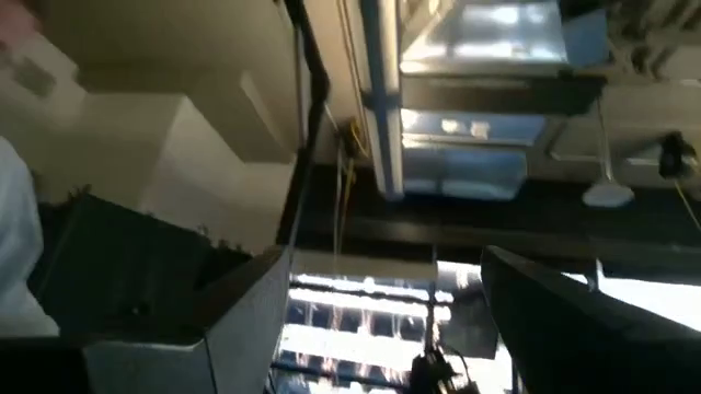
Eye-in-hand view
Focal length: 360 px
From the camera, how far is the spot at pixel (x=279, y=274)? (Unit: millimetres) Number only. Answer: 95
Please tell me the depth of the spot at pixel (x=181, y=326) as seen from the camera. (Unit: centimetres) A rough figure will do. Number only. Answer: 6
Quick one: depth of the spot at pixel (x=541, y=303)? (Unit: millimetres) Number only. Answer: 77
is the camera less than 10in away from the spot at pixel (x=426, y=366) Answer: No.
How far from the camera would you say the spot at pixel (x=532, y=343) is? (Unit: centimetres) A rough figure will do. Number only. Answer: 8
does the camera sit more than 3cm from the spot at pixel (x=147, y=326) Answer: Yes.
